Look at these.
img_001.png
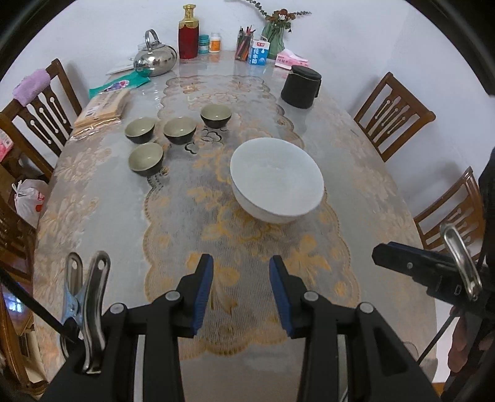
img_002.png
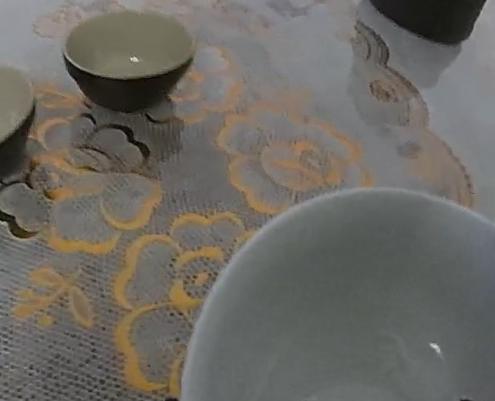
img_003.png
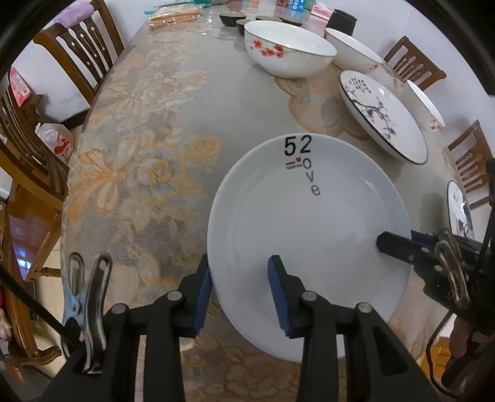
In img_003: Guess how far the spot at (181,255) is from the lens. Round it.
From the lens, the spot at (181,255) is about 13 cm away.

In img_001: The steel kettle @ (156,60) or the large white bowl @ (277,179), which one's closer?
Measured from the camera, the closer of the large white bowl @ (277,179) and the steel kettle @ (156,60) is the large white bowl.

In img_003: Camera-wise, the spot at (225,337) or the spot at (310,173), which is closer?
Depth-wise, of the spot at (225,337) and the spot at (310,173), the nearer is the spot at (225,337).

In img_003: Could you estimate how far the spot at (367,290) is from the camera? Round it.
The depth of the spot at (367,290) is 12 cm.

